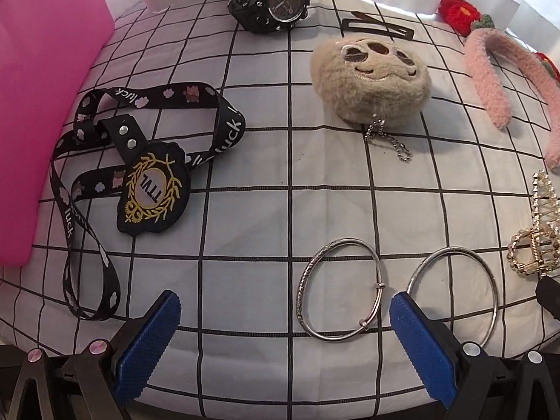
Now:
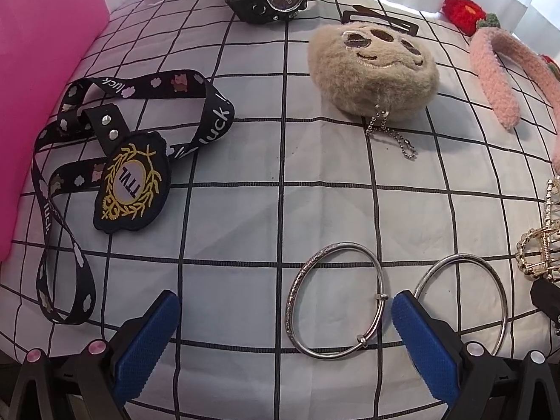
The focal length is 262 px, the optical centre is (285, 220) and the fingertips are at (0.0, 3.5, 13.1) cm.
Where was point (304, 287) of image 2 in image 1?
[312, 278]
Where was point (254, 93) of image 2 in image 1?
[262, 103]
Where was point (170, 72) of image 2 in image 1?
[182, 84]
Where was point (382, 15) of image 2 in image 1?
[379, 21]
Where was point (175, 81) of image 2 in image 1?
[187, 92]
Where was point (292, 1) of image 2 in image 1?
[293, 11]
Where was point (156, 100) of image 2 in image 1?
[170, 110]
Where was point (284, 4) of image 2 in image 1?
[286, 14]
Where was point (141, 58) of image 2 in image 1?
[151, 68]
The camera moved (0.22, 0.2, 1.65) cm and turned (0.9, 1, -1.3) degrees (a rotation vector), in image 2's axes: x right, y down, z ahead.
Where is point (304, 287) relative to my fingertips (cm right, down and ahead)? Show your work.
In image 1: (312, 278)
Lens distortion: small
With the camera's turn undone = (312, 278) rotated by (-0.9, -1, 1.3) degrees = (306, 283)
Parallax in y = 283 − 287 = -4 px, too small to triangulate
Depth by eye ≈ 11.3 cm
Right of the camera = (x − centre x) × depth / focal length = (304 − 285) × 11.3 / 262 = 0.8 cm
Down from the camera = (y − centre y) × depth / focal length = (287 − 220) × 11.3 / 262 = 2.9 cm
From the fingertips = (right, down, depth) − fingertips = (0.8, 2.9, 11.3) − (0.0, 3.5, 13.1) = (0.8, -0.6, -1.8) cm
If I closed now, would that point be between the fingertips? yes
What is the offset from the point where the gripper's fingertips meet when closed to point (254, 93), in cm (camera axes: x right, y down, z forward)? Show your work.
In image 1: (262, 103)
Lens distortion: too large to triangulate
Depth by eye ≈ 14.4 cm
Right of the camera ≈ -1.9 cm
Down from the camera ≈ -7.7 cm
From the fingertips = (right, down, depth) − fingertips = (-1.9, -7.7, 14.4) − (0.0, 3.5, 13.1) = (-1.9, -11.2, 1.3) cm
If I closed now, would that point be between the fingertips? no
